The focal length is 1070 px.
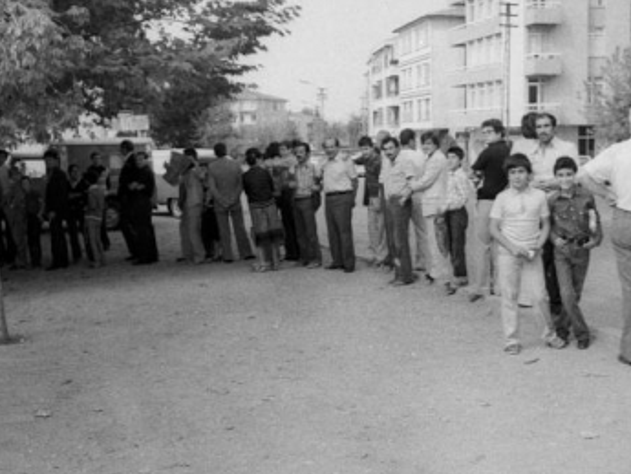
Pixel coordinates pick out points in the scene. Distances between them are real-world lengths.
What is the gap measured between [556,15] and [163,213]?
4105 cm

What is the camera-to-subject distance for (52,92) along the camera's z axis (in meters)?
14.0

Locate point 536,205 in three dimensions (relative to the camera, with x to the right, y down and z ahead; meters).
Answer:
(1.78, -0.25, 8.54)

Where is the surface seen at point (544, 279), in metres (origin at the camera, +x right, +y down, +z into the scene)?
(1.88, 0.34, 8.67)

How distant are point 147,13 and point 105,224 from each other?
3674mm

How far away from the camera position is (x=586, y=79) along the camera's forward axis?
215 ft

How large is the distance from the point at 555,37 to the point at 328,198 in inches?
2156

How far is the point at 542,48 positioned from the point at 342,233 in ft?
179

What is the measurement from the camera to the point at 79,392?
8077 mm

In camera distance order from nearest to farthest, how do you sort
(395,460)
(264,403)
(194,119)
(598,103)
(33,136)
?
(395,460) → (264,403) → (33,136) → (194,119) → (598,103)

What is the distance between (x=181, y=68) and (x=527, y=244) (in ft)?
26.6

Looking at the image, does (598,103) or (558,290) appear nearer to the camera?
(558,290)

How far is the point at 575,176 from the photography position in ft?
27.7

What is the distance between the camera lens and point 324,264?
51.5 ft

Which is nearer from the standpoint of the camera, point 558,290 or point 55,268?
point 558,290

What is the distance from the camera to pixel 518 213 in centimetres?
859

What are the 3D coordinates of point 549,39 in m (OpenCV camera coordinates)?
(14.54, -12.28, 66.14)

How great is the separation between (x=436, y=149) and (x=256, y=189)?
3.69 m

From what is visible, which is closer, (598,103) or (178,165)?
(178,165)

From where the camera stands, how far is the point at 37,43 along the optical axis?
35.7ft

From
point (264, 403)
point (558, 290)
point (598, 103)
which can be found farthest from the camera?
point (598, 103)

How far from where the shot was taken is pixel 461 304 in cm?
1121

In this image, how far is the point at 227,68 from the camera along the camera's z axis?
55.6ft
